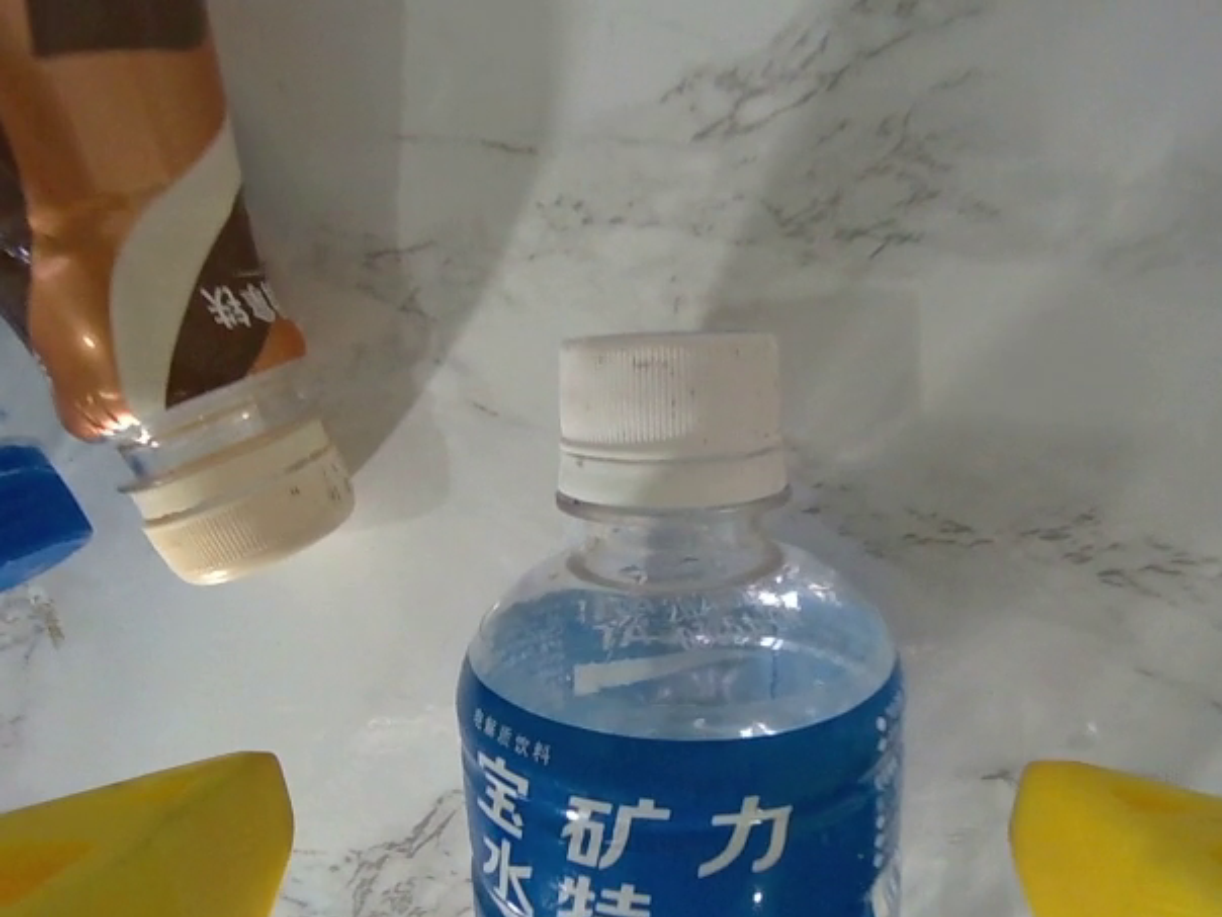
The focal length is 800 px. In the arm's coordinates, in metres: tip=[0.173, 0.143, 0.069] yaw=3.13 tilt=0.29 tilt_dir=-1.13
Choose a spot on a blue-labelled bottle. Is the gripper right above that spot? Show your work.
Blue-labelled bottle: pixel (680, 693)
Going straight down, the gripper lands at: (652, 800)
Gap right in the image ≈ 0.003 m
Gap up in the image ≈ 0.012 m
Image right, in the arm's axes = (cos(yaw), sin(yaw)) = (cos(3.13), sin(3.13)) = (-1.000, 0.012)
Image up, in the arm's axes = (-sin(yaw), cos(yaw)) = (-0.012, -1.000)
Move = gap right × image right + gap up × image up = 0.003 × (-1.000, 0.012) + 0.012 × (-0.012, -1.000) = (-0.003, -0.012) m
Target = tip + move = (0.173, 0.143) + (-0.003, -0.012) = (0.170, 0.131) m
Length of the move = √((-0.003)² + (-0.012)²) = 0.012 m
Lined up (within 0.02 m)? 0.012 < 0.02, so yes
